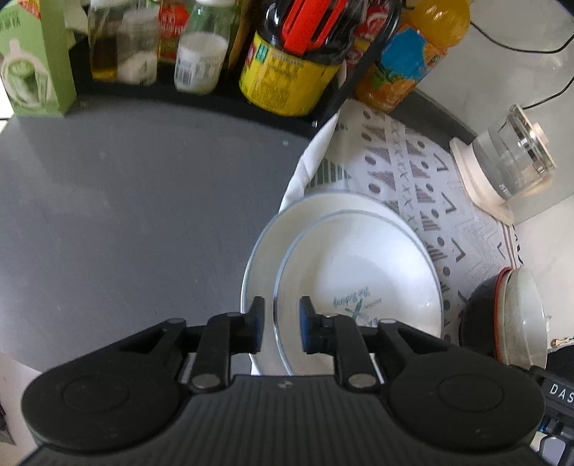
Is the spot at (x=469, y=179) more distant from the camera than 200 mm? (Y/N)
Y
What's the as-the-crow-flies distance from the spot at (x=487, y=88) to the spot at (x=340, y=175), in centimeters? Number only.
43.7
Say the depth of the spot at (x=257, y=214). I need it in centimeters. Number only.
25.2
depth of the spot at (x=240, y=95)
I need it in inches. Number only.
10.9
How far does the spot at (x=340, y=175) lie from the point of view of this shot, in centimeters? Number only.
30.2
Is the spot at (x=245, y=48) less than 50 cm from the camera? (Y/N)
Y
